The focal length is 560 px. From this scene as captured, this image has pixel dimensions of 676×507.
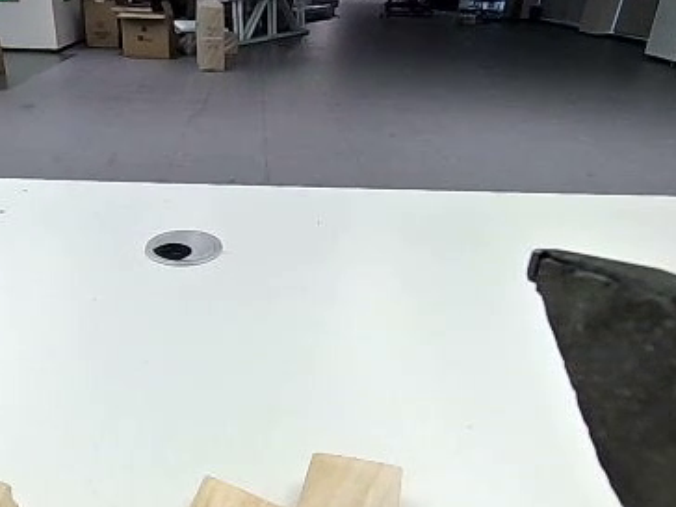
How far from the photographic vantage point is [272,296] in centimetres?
37.1

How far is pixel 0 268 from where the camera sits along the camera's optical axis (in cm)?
36.8

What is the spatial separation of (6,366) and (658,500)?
301mm

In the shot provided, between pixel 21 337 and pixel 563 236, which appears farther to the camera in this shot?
pixel 563 236

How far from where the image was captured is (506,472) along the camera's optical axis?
0.266 meters

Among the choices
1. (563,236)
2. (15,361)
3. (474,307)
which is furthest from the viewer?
(563,236)

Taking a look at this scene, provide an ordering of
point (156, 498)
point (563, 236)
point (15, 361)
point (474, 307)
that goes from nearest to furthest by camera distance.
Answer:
point (156, 498) < point (15, 361) < point (474, 307) < point (563, 236)

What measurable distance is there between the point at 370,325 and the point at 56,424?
0.603ft

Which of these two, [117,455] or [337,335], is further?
[337,335]

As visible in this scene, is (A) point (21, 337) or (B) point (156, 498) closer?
(B) point (156, 498)

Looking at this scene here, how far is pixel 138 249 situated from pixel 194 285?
0.067 m

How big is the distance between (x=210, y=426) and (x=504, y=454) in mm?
136

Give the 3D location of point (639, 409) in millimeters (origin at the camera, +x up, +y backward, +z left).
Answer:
(-19, -77, -37)

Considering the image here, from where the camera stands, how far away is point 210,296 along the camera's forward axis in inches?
14.34

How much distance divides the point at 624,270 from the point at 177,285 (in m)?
0.325

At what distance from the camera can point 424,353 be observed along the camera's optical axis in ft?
1.094

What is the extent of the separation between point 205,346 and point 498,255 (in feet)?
0.797

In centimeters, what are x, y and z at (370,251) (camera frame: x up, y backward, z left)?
(0.2, -43.6, -2.4)

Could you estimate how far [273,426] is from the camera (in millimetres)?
272

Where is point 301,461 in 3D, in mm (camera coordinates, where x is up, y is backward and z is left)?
(-92, -255, 17)

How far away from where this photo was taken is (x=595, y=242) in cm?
48.5

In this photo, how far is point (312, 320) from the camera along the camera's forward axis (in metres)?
0.350

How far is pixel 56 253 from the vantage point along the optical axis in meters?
0.394
